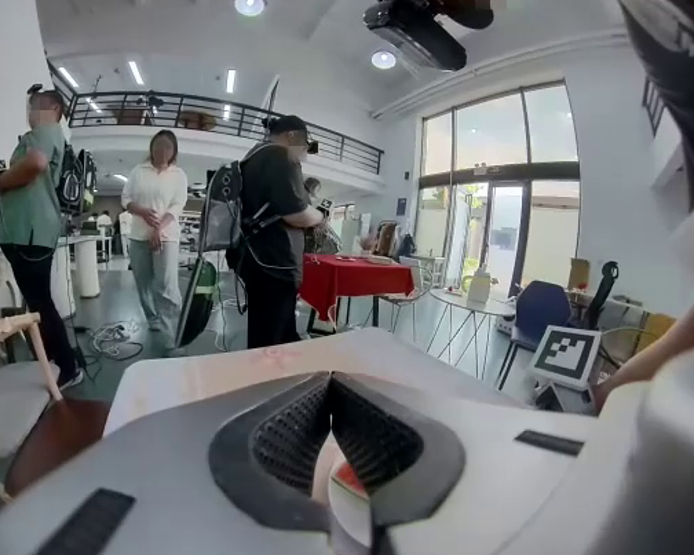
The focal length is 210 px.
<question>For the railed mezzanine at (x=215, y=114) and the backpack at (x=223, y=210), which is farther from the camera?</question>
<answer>the railed mezzanine</answer>
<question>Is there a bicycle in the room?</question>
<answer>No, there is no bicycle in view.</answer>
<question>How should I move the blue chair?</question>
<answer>Hold it firmly by its backrest and seat, then lift it rather than dragging it.</answer>
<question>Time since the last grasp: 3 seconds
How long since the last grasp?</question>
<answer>3 seconds</answer>
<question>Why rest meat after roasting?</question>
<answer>To keep its juices in</answer>
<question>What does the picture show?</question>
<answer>A gripper with black textured fingers is in the foreground of a bright, high-ceilinged room with people standing, tables and chairs.</answer>
